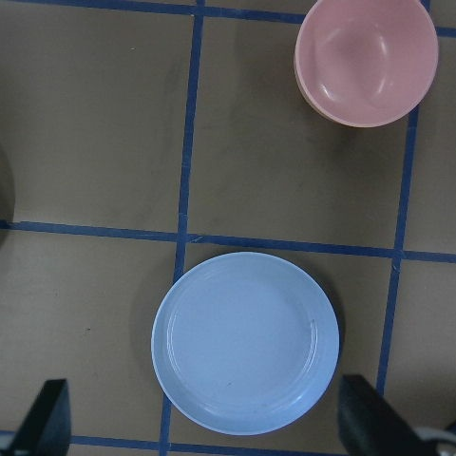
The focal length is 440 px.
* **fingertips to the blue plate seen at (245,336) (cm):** 35
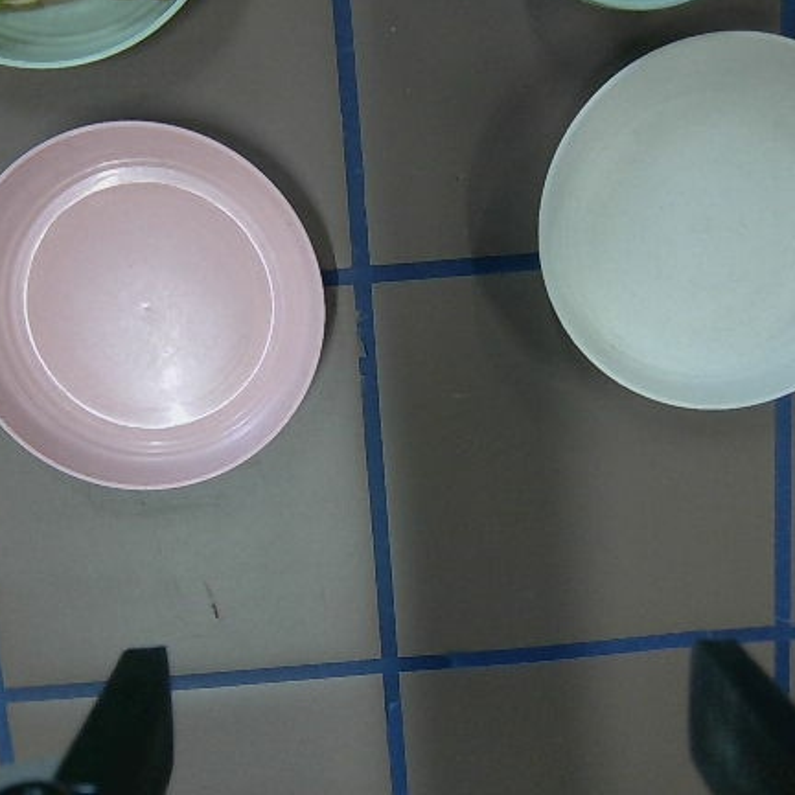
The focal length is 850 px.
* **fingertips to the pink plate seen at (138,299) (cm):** 37
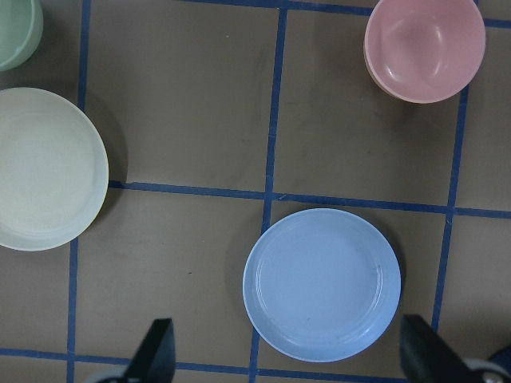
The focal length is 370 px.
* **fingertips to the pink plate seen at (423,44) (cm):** 43
